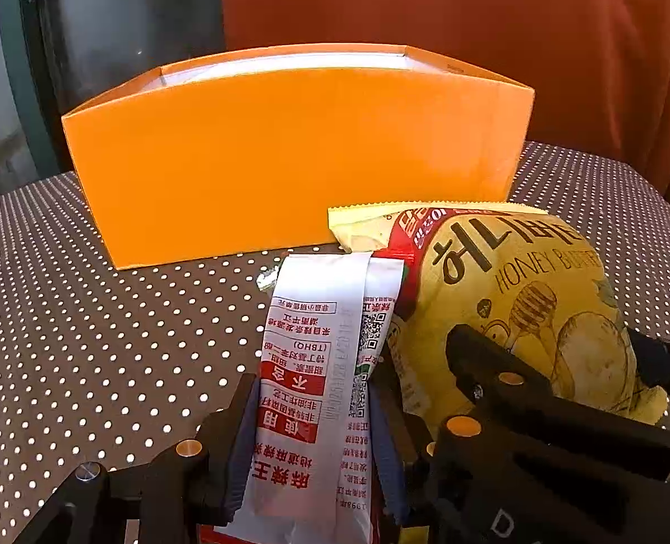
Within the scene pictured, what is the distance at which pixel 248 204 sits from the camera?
0.206 meters

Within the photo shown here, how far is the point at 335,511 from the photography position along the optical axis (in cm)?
8.7

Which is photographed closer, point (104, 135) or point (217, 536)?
point (217, 536)

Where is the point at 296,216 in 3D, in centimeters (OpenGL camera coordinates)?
(-2.4, 3.5, -21.7)

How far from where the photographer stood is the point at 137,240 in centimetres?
20.3

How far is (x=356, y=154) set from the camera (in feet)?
0.650

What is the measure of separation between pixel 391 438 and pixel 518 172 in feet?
1.160

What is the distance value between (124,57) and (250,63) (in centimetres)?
34.3

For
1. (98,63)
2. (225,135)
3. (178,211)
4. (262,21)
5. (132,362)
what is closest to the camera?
(132,362)

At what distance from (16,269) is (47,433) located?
193 mm

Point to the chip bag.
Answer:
(515, 298)

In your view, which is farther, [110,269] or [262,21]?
[262,21]

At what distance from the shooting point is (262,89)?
0.529ft

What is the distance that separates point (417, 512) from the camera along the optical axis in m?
0.059

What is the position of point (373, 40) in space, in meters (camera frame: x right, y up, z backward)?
(0.050, 0.276, -0.343)

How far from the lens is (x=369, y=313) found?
117 millimetres

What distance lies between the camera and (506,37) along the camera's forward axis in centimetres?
33.3

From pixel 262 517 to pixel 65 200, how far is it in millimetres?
395

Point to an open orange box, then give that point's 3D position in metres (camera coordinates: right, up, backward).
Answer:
[296,153], at (-0.021, 0.069, -0.192)
